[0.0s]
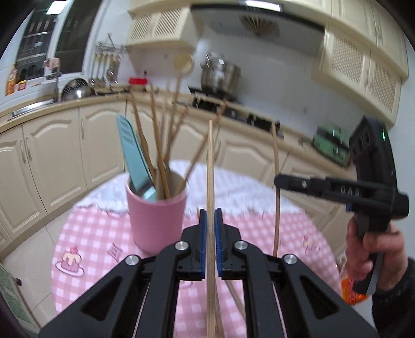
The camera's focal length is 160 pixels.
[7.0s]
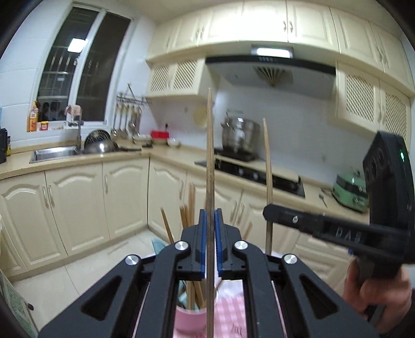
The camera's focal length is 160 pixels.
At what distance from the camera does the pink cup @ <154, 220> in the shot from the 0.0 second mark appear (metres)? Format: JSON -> {"value_m": 0.175}
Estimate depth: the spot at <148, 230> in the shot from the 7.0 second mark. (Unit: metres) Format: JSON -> {"value_m": 1.475}
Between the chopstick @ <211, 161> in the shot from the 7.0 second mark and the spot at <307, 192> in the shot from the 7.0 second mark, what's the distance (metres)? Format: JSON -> {"value_m": 1.011}
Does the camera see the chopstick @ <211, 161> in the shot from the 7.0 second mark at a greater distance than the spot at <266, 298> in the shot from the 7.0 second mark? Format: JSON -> {"value": true}
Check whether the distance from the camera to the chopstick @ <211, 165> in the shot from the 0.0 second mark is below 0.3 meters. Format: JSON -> {"value": true}
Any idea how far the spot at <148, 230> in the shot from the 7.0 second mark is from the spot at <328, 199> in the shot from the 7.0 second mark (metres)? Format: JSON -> {"value_m": 1.590}
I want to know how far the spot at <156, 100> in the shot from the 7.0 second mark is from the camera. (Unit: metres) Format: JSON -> {"value_m": 1.702}
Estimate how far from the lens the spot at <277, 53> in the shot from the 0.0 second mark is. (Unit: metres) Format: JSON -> {"value_m": 0.982}
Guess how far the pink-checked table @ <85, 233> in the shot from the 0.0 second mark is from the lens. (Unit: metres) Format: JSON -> {"value_m": 0.194}
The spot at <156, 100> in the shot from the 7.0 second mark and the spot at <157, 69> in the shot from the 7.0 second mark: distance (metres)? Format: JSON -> {"value_m": 0.388}
